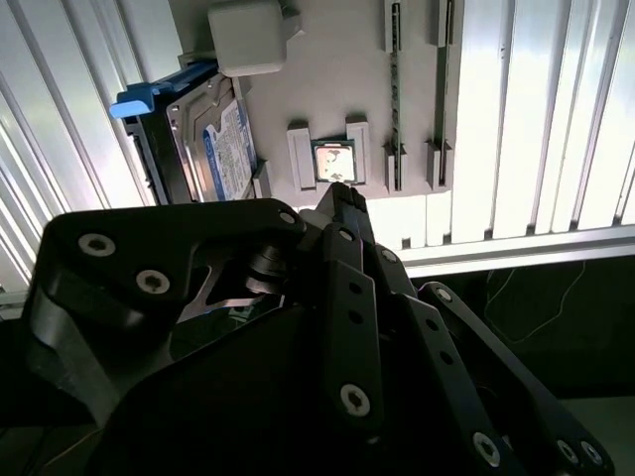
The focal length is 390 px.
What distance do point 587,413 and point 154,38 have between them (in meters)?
2.048

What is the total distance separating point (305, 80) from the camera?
0.302 meters

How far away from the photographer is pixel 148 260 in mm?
77

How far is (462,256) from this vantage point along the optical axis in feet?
1.294

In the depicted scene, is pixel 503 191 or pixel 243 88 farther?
pixel 503 191

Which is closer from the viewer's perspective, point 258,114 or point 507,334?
point 258,114

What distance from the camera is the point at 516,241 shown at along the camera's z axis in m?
0.383

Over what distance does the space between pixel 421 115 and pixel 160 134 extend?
21.3 centimetres

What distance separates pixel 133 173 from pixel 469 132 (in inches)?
11.72

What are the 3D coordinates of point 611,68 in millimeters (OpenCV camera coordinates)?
(230, -130, 302)

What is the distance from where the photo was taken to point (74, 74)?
31.0cm

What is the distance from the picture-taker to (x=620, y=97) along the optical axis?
0.313 meters

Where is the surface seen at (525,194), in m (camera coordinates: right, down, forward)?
(0.192, -0.038, 0.359)

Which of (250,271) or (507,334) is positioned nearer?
(250,271)

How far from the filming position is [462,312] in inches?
4.53

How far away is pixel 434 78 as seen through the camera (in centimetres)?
30.1

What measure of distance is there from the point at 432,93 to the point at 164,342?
291mm

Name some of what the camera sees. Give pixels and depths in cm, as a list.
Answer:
- disk (213, 139): 22.6 cm
